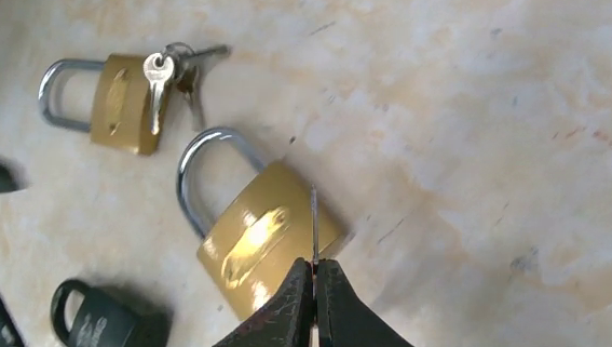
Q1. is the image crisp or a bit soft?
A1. a bit soft and blurry

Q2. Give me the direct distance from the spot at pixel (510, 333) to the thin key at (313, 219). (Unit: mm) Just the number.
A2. 91

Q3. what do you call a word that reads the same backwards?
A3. a palindrome

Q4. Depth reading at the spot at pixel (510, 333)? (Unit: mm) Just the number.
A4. 173

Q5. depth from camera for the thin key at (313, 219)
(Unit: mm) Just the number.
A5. 201

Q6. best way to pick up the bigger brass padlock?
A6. grip the body's sides firmly

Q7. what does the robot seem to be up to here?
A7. It looks like the gripper is positioned over a brass padlock, maybe to pick it up.

